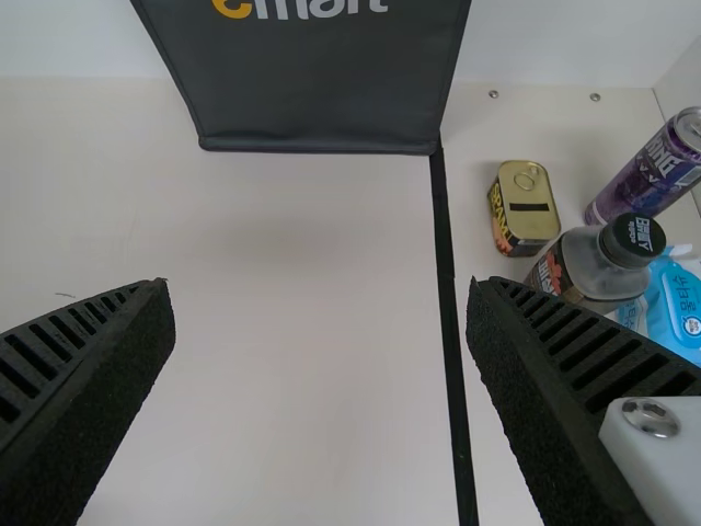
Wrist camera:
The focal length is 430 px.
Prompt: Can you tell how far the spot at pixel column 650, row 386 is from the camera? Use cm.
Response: That's 7.0 cm.

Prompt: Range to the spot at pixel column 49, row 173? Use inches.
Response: The spot at pixel column 49, row 173 sits about 20.7 in away.

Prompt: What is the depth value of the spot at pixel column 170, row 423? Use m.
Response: Close to 0.408 m.

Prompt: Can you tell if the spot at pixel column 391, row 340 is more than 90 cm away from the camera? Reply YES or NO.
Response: NO

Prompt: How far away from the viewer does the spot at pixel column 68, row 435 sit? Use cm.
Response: I'd say 6.7 cm.

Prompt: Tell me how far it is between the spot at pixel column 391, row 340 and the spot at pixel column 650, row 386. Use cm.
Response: Straight line: 37.9 cm.

